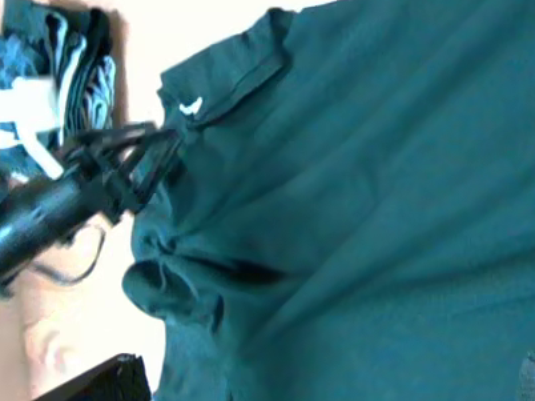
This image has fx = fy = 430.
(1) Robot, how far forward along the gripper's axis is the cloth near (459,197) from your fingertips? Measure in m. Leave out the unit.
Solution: 0.207
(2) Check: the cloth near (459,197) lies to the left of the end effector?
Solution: No.
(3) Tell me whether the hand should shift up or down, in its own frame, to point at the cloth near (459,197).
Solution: down
